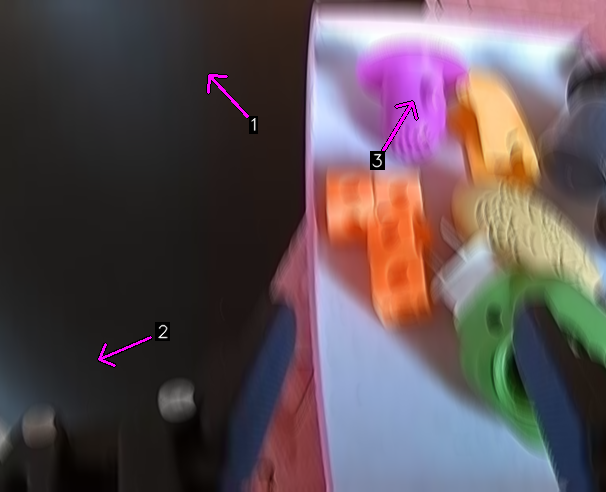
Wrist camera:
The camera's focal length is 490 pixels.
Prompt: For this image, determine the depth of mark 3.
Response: 218 millimetres

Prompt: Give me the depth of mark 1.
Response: 333 millimetres

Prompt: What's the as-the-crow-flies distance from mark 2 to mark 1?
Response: 212 millimetres

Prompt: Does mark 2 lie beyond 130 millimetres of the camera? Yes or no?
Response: yes

